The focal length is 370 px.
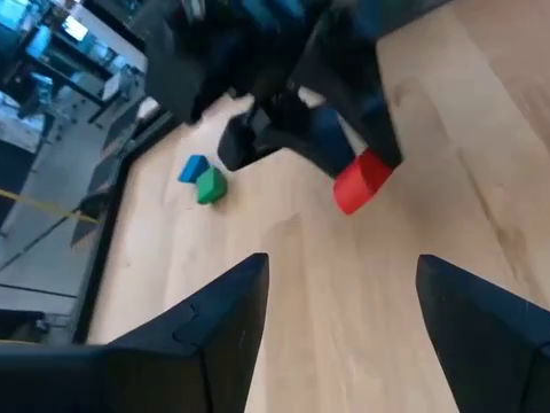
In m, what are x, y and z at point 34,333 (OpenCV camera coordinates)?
(-1.712, 0.910, 2.817)

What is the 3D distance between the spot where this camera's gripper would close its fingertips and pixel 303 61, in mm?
125

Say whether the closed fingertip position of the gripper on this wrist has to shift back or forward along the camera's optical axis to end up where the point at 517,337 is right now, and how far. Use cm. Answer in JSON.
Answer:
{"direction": "back", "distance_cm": 4.8}

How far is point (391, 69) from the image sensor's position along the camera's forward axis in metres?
0.339

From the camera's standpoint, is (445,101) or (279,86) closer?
(279,86)

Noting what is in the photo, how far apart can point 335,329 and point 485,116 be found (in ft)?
0.604

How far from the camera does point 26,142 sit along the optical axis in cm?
433.0

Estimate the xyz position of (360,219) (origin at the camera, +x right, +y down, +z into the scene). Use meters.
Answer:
(0.067, 0.010, 0.284)

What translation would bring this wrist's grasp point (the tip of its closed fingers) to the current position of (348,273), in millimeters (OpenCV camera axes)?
(34, 29, 161)

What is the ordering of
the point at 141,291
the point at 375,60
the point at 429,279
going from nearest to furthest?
the point at 429,279 < the point at 375,60 < the point at 141,291

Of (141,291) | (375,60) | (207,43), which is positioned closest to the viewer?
(207,43)

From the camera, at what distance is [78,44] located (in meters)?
3.776

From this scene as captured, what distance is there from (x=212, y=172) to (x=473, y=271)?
30.6 centimetres

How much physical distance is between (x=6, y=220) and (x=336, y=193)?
4.856 meters

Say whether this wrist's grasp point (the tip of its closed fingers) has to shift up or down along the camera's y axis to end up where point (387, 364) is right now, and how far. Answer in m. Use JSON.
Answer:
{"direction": "down", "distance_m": 0.076}

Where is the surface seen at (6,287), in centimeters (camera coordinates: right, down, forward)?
(-247.8, 75.1, 367.3)

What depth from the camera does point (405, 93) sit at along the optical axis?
0.313 meters

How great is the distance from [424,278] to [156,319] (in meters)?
0.071

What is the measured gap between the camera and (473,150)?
24.3 centimetres

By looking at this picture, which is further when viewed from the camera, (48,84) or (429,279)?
(48,84)

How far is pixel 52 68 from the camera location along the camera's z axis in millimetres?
3851

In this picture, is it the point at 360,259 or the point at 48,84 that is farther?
the point at 48,84

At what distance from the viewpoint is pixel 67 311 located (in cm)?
275.8

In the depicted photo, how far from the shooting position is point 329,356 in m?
0.250

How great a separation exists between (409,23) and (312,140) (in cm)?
20.5

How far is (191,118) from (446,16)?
261 mm

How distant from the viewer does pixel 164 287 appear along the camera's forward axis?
0.435 meters
